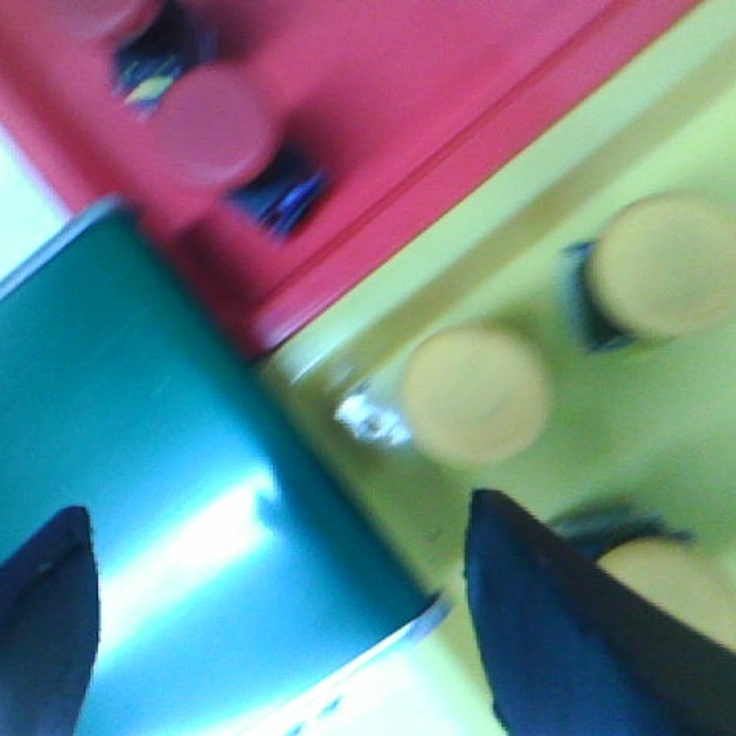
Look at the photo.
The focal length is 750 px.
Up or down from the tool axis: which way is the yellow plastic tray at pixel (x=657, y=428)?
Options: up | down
down
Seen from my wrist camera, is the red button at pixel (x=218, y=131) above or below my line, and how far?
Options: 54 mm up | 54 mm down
54 mm up
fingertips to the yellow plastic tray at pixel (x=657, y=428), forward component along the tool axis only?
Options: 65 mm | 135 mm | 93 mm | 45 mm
135 mm
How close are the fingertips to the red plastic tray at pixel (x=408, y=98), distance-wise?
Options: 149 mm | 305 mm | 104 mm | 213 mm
213 mm
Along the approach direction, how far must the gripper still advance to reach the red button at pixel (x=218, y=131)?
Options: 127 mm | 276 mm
127 mm
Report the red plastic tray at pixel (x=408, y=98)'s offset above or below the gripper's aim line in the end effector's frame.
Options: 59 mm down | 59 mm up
59 mm up
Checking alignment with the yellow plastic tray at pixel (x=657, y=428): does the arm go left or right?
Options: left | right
right
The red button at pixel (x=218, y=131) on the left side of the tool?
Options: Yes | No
Yes
